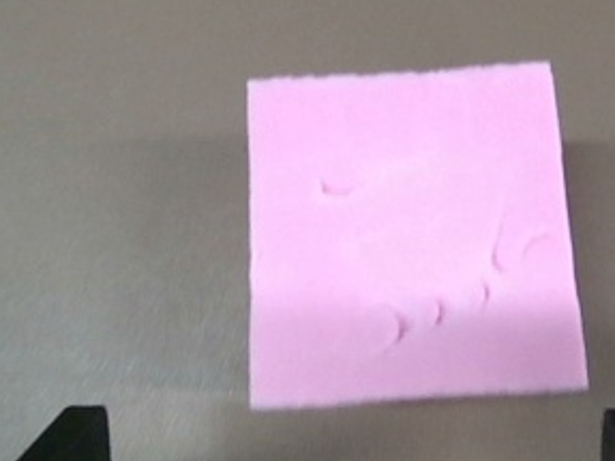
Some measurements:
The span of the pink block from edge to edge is 2.4 inches.
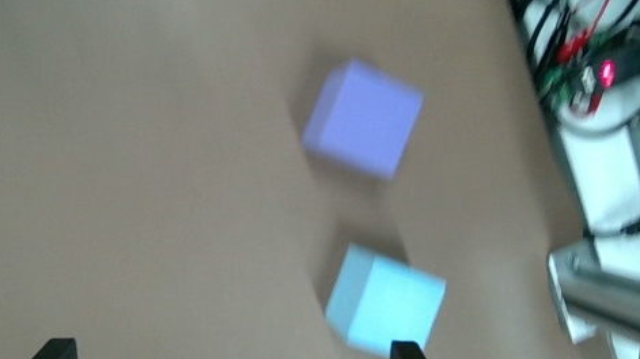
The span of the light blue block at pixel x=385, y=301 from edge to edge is 3.1 inches.
